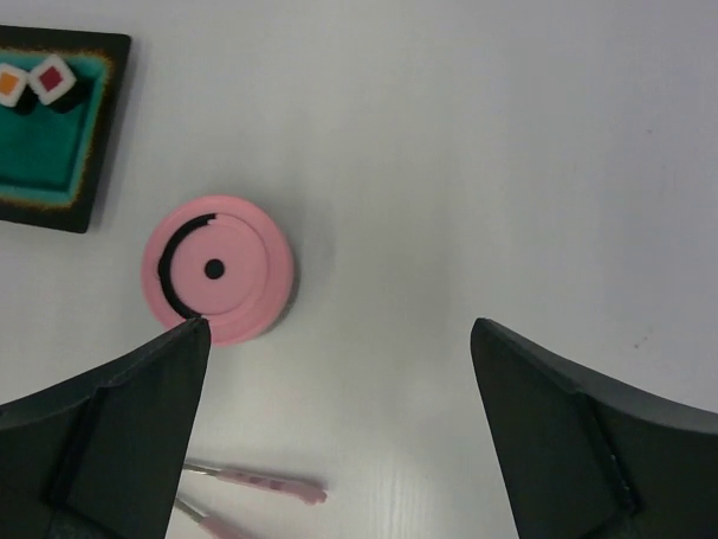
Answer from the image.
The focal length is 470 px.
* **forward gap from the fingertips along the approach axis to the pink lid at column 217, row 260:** 166 millimetres.
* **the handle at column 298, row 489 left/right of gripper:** Left.
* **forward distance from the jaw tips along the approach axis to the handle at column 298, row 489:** 33 millimetres.
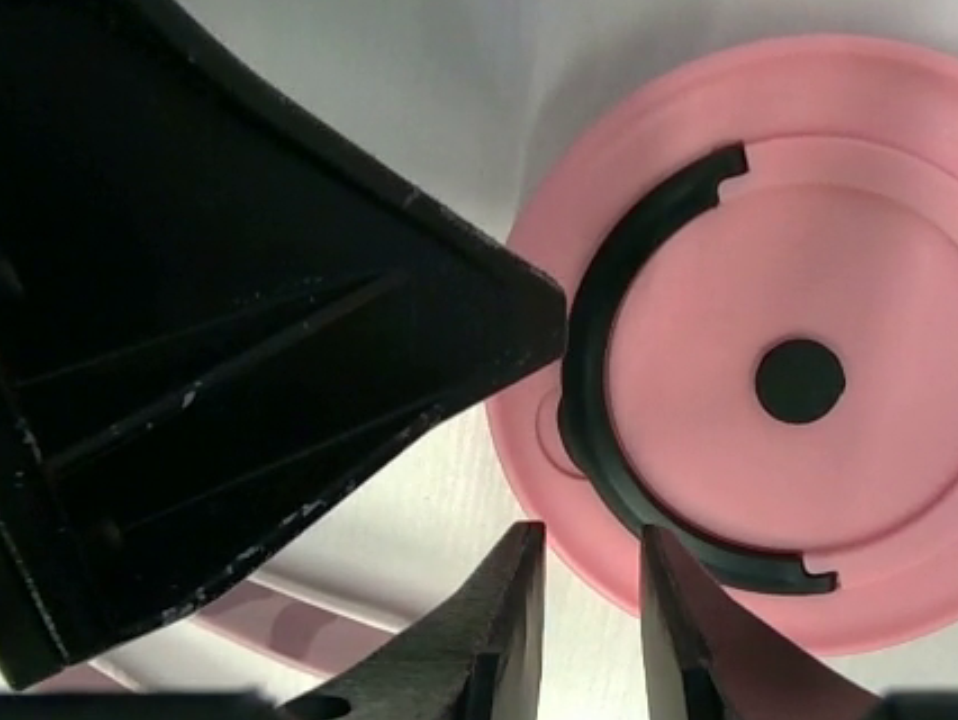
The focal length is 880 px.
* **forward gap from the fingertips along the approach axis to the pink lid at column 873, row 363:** 36 millimetres.
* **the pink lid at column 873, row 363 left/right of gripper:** Right.
